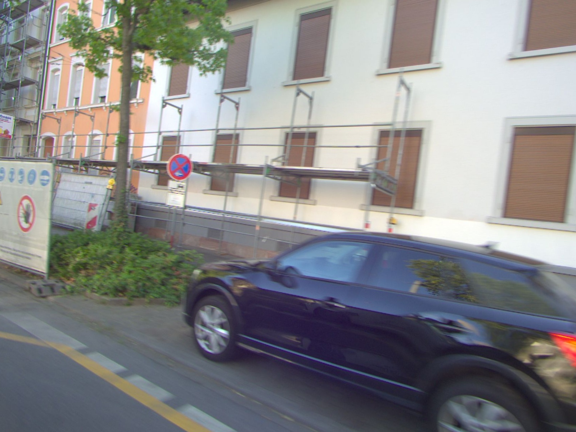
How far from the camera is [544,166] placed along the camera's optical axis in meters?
6.54

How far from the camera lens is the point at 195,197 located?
12.1 meters

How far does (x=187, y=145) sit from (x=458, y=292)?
11.6 meters

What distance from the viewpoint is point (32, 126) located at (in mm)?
19211

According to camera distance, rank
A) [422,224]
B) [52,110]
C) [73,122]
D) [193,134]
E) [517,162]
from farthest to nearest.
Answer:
[52,110], [73,122], [193,134], [422,224], [517,162]

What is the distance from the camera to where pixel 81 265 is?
19.4 feet

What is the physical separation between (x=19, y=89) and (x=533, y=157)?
22.1m

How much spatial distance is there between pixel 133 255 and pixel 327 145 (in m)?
5.46

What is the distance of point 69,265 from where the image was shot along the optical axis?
630 cm

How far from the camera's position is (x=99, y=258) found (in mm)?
6094

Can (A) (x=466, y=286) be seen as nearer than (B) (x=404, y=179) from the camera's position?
Yes

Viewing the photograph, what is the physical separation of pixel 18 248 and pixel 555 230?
9.64 meters

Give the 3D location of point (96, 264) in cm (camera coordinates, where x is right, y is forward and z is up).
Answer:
(-315, 602, -78)

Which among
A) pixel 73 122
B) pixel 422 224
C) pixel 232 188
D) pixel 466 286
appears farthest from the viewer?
pixel 73 122

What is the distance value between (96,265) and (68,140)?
1471 cm

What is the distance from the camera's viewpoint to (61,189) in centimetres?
1313

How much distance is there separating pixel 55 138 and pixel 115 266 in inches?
621

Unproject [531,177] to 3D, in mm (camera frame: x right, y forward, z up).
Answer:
(4724, 6684, 726)

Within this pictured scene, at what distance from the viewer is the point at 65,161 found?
48.0ft

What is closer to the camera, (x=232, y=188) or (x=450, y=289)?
(x=450, y=289)

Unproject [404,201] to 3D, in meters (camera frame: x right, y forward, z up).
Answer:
(2.69, 8.10, 0.34)

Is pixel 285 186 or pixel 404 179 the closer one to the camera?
pixel 404 179

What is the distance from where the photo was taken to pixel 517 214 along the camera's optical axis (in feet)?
22.2
